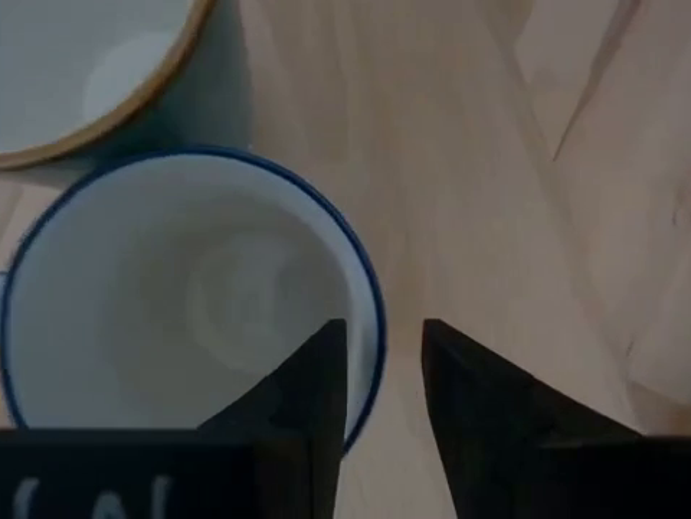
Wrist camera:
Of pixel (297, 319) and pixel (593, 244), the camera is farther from pixel (593, 244).
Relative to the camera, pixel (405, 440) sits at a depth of 20.5 cm.
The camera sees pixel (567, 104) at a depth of 26.0 cm.
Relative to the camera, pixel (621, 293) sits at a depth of 25.9 cm.
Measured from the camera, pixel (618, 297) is 25.9 cm away.
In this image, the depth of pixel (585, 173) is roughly 25.9 cm.
